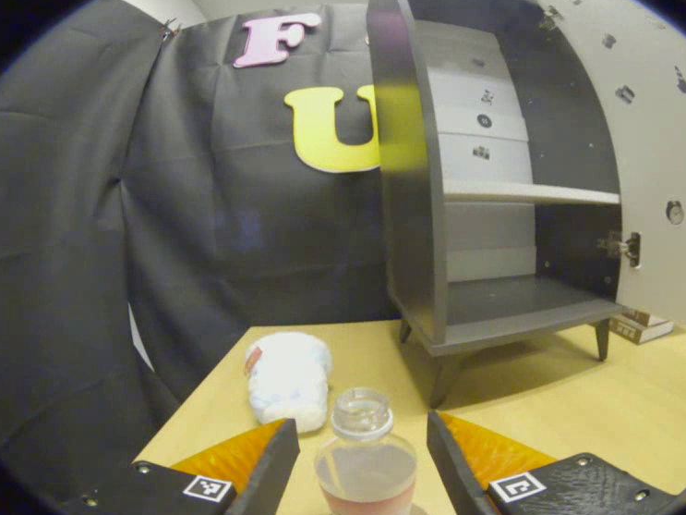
Operator: Depth of pixel (355, 55) from the viewer?
1. 0.766 meters
2. 0.355 meters
Robot: 1
Operator: Depth of pixel (364, 341) from the viewer?
1. 2.227 meters
2. 1.217 meters
3. 0.665 meters
Robot: 3
Operator: Depth of pixel (258, 102) from the viewer?
1. 0.762 meters
2. 1.655 meters
Robot: 1
Operator: Depth of pixel (368, 254) from the viewer?
1. 0.829 meters
2. 5.698 meters
3. 1.576 meters
4. 2.997 meters
Robot: 1
